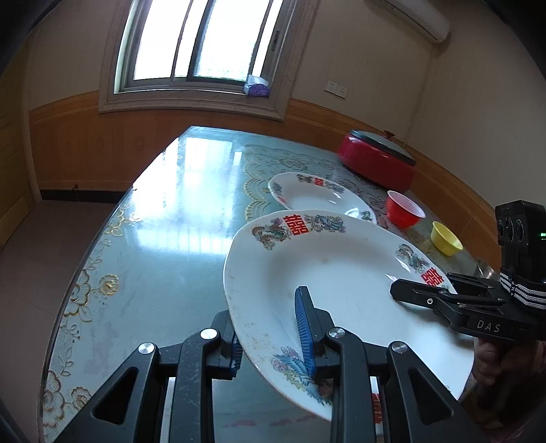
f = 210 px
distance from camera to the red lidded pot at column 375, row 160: 24.5 in.
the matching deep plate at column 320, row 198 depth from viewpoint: 16.3 in.
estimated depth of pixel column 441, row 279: 6.0 in.
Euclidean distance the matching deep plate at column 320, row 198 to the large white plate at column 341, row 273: 10.6 in.
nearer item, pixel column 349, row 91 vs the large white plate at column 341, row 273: The large white plate at column 341, row 273.
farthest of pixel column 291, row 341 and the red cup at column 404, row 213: The red cup at column 404, row 213.
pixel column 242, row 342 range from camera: 3.1 in.
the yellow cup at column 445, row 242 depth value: 15.5 in.
